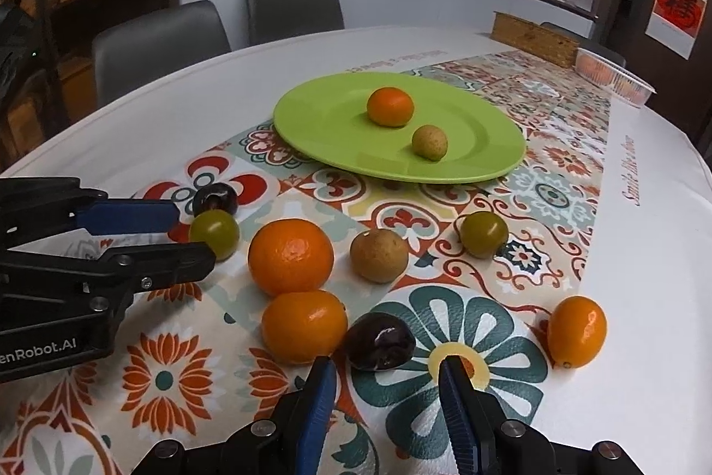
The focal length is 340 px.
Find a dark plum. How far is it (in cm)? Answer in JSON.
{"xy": [380, 333], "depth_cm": 12.8}
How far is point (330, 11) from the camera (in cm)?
92.3
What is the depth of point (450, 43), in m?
0.63
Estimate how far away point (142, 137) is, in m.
0.25
